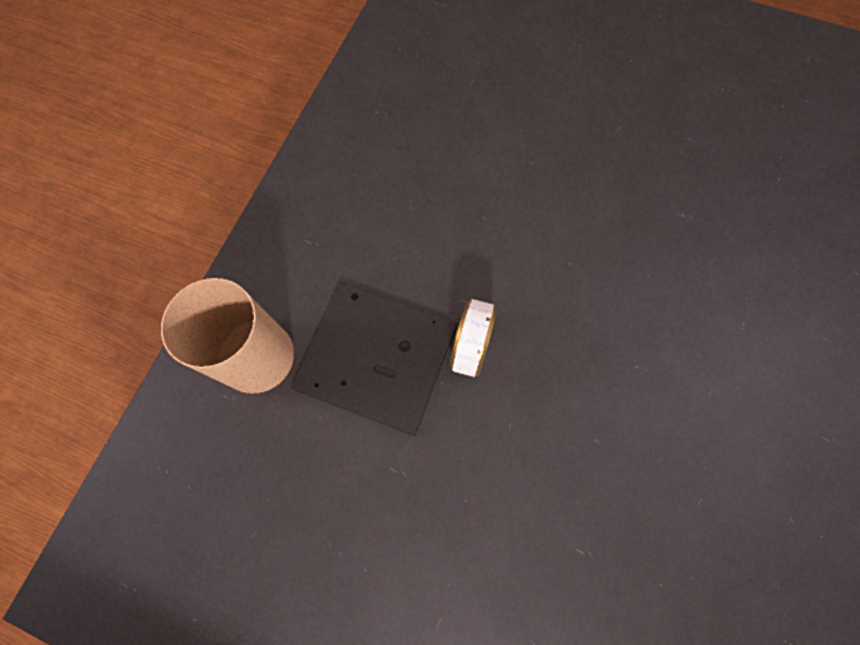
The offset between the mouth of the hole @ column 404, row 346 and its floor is 0.7 cm.
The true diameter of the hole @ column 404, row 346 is 1.5 cm.
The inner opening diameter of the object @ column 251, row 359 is 8.9 cm.
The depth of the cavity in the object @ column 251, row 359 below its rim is 13.3 cm.
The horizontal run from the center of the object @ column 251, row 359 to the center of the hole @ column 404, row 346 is 18.3 cm.
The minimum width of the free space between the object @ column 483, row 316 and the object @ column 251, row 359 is 19.1 cm.
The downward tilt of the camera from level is 72°.
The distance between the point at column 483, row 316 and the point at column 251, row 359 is 24.4 cm.
